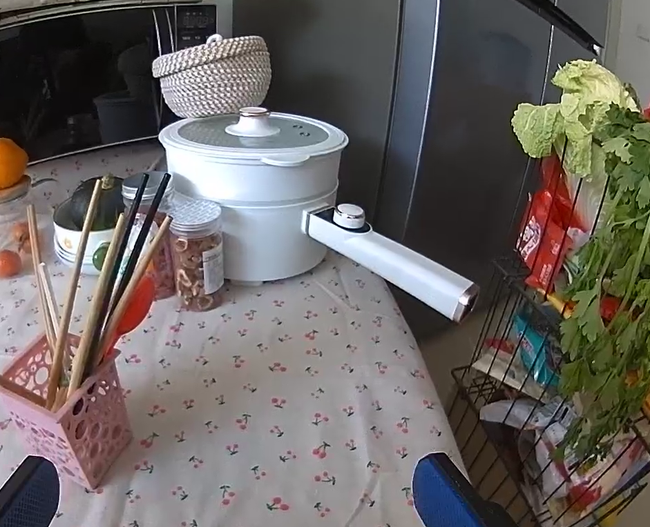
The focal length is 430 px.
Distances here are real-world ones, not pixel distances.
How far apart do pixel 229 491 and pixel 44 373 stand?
18.1 centimetres

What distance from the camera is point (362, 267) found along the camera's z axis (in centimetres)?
60.0

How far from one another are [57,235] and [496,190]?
2.628 feet

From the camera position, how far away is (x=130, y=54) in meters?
0.59

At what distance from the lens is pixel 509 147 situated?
80.0 cm

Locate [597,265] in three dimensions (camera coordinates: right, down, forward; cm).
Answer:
(19.4, -0.8, 25.8)

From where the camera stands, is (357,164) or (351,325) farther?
(357,164)

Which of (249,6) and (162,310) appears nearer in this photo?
(162,310)

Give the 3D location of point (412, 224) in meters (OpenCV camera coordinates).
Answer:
(0.145, -0.067, 0.699)

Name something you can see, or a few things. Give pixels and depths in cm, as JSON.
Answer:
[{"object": "red spoon", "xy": [132, 301], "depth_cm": 25.4}]

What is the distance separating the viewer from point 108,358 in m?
0.27

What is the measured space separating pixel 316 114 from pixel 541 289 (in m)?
0.54

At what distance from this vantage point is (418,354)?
18.78 inches

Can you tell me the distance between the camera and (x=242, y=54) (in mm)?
519

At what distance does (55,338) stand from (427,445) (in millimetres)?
333

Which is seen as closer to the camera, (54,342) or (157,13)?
(54,342)

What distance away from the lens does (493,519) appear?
7.5cm

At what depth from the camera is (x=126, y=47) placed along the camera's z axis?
22.63 inches
